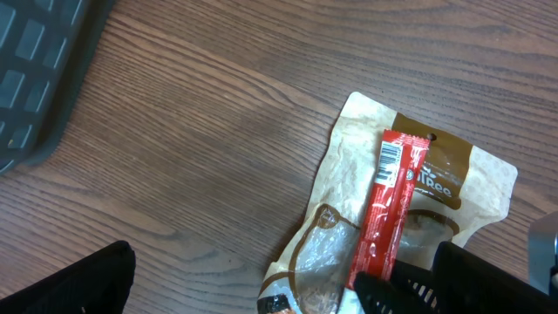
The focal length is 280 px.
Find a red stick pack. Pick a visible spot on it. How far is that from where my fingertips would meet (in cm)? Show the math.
Where the fingertips would meet: at (277, 258), depth ≈ 9.5 cm
Red stick pack: at (404, 149), depth ≈ 21.6 cm
Forward = object depth - fingertip depth = 21.6 - 9.5 = 12.1 cm
Right of the fingertips ≈ 9.6 cm
Down from the fingertips ≈ -4.0 cm
Total distance = √(forward² + right² + down²) = √(12.1² + 9.6² + (-4.0)²) = 16.0 cm
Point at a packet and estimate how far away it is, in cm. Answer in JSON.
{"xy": [466, 179], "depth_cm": 22.8}
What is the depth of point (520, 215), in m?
0.24
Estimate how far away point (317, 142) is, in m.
0.26
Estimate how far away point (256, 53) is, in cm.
26.0
